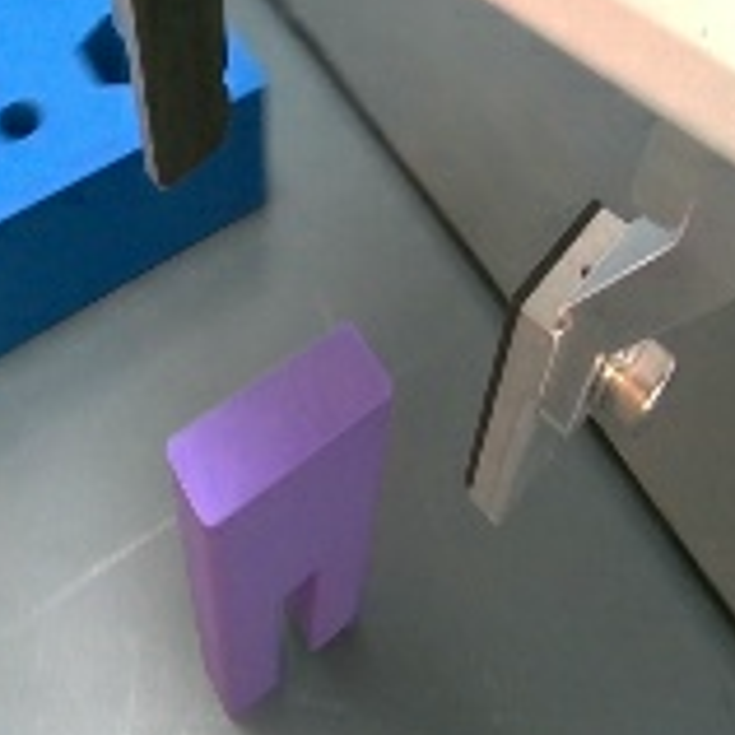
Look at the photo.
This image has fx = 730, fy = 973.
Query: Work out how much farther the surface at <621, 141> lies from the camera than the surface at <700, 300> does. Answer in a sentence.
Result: The surface at <621, 141> sits deeper in the scene than the surface at <700, 300>, by 0.197 metres.
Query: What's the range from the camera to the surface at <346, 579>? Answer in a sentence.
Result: Seen from the camera, the surface at <346, 579> lies at a depth of 0.224 metres.
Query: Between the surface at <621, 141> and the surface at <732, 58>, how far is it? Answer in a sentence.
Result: From the surface at <732, 58> to the surface at <621, 141> it is 0.242 metres.
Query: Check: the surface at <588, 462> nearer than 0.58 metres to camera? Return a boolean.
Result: true
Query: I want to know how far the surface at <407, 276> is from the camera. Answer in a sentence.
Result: The image puts the surface at <407, 276> at a depth of 0.329 metres.
